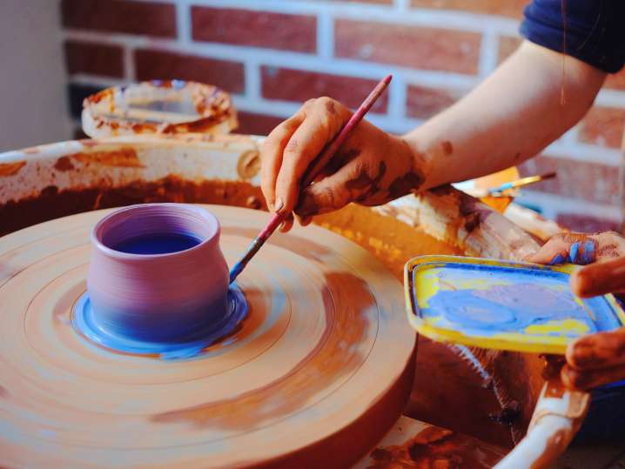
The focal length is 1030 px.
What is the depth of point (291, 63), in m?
1.485
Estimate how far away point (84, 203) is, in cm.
95.5
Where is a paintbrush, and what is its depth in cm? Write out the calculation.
Pixel: (312, 174)
Endpoints: (230, 282), (390, 75)
Size in pixels = √((390 - 230)² + (282 - 75)²) = 262 px
Physical size ≈ 19.7 cm
Distance = focal length · physical size / size in pixels = 1030 · 19.7 / 262 = 77.4 cm
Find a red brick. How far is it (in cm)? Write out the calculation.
Pixel: (407, 45)
Endpoints: (334, 36), (479, 54)
Size in pixels = √((479 - 334)² + (54 - 36)²) = 146 px
Physical size ≈ 19.9 cm
Distance = focal length · physical size / size in pixels = 1030 · 19.9 / 146 = 140.4 cm
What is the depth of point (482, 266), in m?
0.691
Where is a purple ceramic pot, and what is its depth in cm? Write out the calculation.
Pixel: (157, 271)
Endpoints: (90, 296), (219, 249)
Size in pixels = √((219 - 90)² + (296 - 249)²) = 137 px
Physical size ≈ 9.5 cm
Distance = focal length · physical size / size in pixels = 1030 · 9.5 / 137 = 71.4 cm
